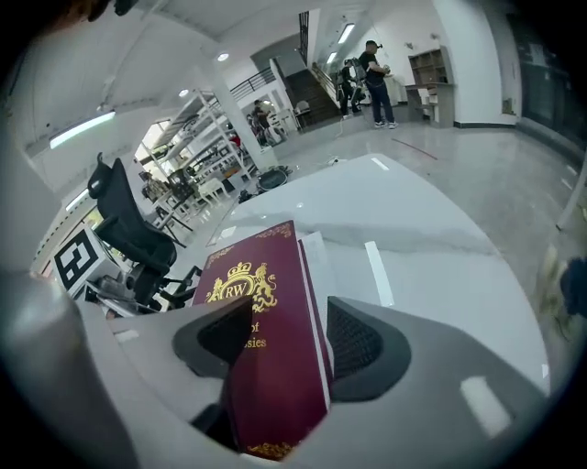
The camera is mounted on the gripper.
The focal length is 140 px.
> Nearer to camera: the spot at pixel (301, 154), or the tabletop at (412, 247)?
tabletop at (412, 247)
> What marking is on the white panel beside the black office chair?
It has a black and white square marker pattern, like a fiducial tag.
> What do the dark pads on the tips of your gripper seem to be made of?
They seem to be made of a soft, rubbery material.
> distance the spot at pixel (202, 218) and the spot at pixel (301, 154)
In metres, please. Number only.
2.09
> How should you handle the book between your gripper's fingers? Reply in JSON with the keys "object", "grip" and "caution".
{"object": "book", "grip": "close both fingers firmly but gently across the covers, keeping it shut", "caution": "avoid scraping the gold decoration or bending the pages"}
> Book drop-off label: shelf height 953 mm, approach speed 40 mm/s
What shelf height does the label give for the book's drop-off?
953 mm
> Can you tell if the spot at pixel (214, 215) is more than 2.8 m away from the camera? (Y/N)
N
> I'd like to know the distance between the spot at pixel (193, 225) and the tabletop at (412, 247). In metres, please. Number only.
2.73
